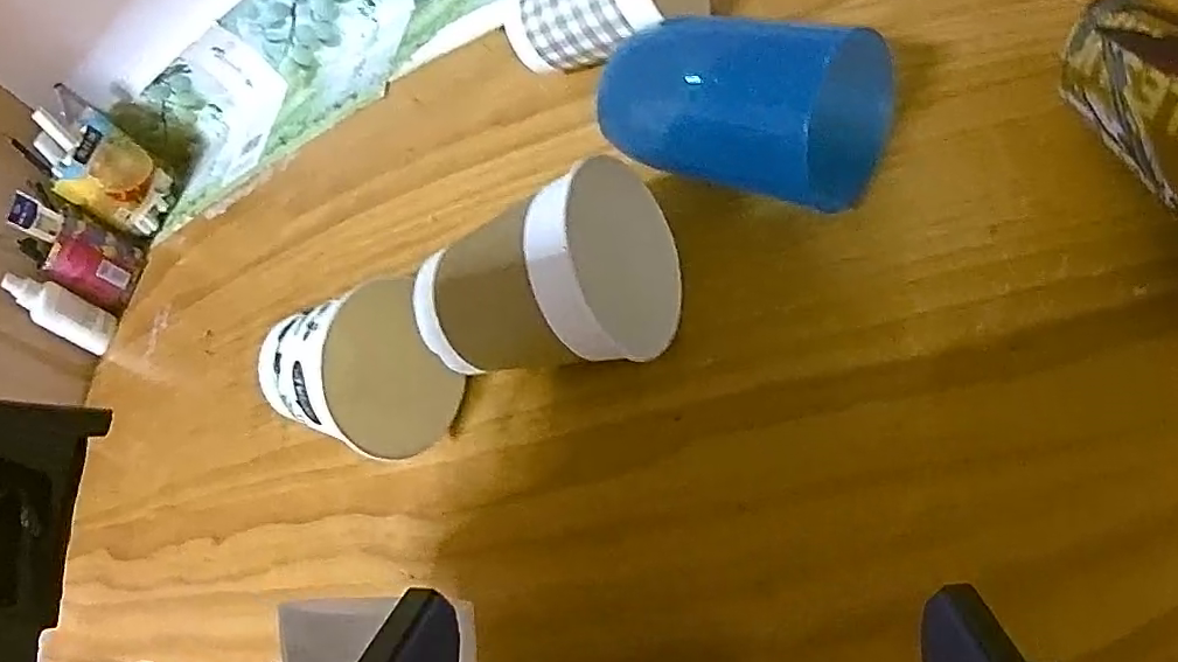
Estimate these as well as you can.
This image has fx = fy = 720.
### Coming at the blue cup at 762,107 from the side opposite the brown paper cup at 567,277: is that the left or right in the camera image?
right

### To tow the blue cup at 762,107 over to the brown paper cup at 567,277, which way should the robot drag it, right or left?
left

